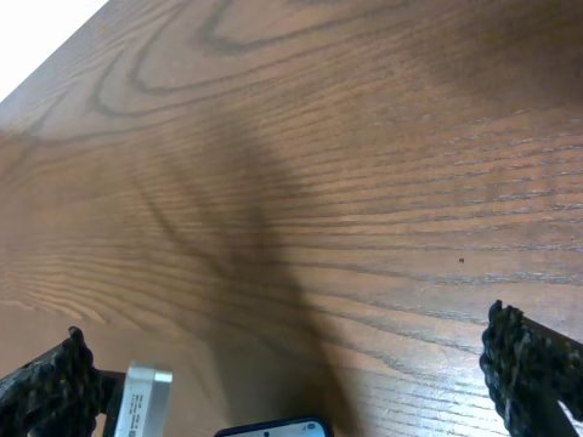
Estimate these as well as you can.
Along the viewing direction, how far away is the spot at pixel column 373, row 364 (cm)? 22.9 centimetres
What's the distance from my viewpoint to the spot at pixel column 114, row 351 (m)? 0.414 metres
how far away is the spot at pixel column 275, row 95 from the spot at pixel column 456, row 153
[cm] 12.8 centimetres
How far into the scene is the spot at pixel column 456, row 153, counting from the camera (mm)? 199 millimetres
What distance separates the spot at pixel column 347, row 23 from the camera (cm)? 23.4 centimetres
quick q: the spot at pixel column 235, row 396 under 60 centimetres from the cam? Yes
